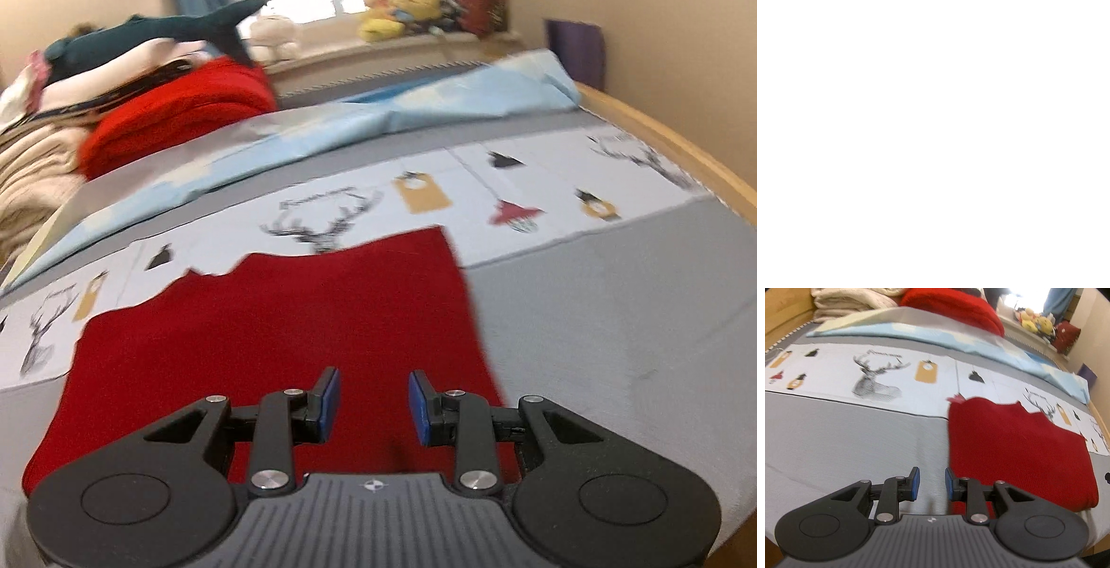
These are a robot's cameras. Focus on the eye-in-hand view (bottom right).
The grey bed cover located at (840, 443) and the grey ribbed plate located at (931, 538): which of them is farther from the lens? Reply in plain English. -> The grey bed cover sits farther back.
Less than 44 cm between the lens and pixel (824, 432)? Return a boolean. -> True
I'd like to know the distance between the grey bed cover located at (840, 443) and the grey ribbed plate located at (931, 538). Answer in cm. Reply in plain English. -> About 27.9 cm apart.
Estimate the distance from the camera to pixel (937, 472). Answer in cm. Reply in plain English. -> Depth: 27.9 cm.
